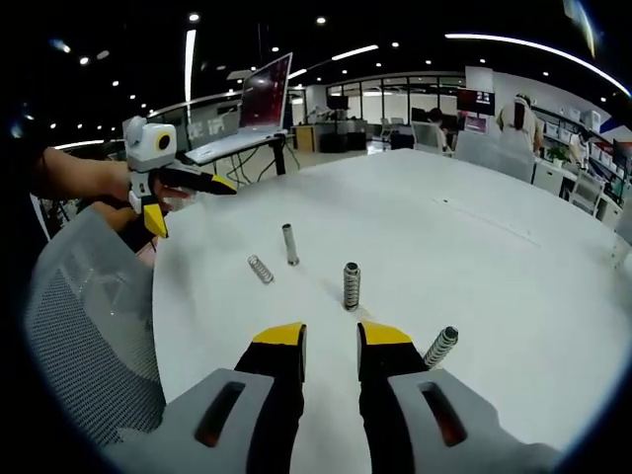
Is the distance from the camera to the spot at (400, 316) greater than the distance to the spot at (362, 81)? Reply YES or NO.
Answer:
NO
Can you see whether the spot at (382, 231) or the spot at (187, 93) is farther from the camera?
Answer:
the spot at (187, 93)
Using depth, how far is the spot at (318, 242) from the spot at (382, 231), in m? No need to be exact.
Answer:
0.11 m
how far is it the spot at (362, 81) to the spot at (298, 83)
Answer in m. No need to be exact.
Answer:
1.93 m
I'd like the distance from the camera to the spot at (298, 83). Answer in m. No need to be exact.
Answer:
5.11 m
